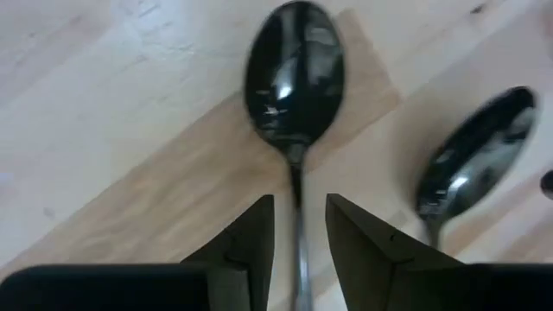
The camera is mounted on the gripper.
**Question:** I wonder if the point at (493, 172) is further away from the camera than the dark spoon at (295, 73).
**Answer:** yes

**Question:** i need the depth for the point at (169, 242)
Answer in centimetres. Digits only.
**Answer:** 11.9

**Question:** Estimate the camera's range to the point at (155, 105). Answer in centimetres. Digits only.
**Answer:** 10.6

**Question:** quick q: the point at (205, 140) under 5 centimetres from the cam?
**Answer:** no

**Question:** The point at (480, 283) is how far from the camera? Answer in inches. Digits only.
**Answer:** 1.4

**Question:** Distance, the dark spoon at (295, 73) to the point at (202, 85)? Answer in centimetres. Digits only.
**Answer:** 3.7

